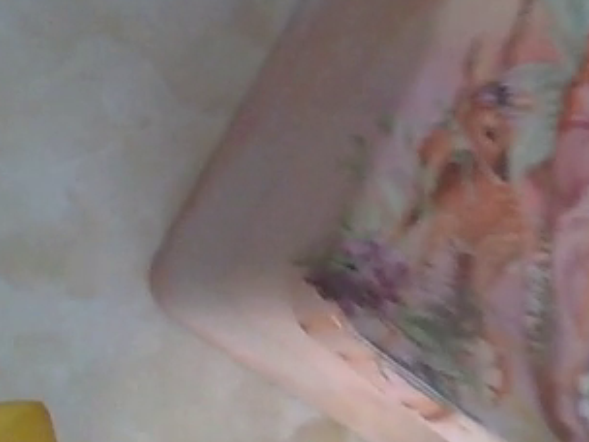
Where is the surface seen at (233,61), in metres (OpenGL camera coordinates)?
(-0.020, 0.053, -0.251)

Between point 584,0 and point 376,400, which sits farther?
point 584,0

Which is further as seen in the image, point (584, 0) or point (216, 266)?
point (584, 0)

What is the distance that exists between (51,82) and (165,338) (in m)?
0.081

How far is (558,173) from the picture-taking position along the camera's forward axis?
8.42 inches

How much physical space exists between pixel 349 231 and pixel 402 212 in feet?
0.053

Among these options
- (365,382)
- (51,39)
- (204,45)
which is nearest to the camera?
(365,382)

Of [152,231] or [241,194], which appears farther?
[152,231]

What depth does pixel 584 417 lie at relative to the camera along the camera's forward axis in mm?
214

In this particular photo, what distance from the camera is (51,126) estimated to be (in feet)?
0.700

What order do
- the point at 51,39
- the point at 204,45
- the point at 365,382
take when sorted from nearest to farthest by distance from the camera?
1. the point at 365,382
2. the point at 51,39
3. the point at 204,45

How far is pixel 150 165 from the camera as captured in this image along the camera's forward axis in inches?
9.10

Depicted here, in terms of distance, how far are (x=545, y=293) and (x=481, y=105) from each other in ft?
0.181

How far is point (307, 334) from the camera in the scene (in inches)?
6.93

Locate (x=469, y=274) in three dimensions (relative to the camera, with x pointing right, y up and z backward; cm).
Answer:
(4.3, -1.3, -18.7)

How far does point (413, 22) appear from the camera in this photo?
0.620 ft

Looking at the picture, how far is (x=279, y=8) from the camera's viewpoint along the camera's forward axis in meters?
0.263

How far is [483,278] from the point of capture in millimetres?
190

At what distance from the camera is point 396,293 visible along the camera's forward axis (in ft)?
0.563

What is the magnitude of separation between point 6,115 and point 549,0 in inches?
6.13

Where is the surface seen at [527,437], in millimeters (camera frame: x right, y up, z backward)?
(60, -56, -197)

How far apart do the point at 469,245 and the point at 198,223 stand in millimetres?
78
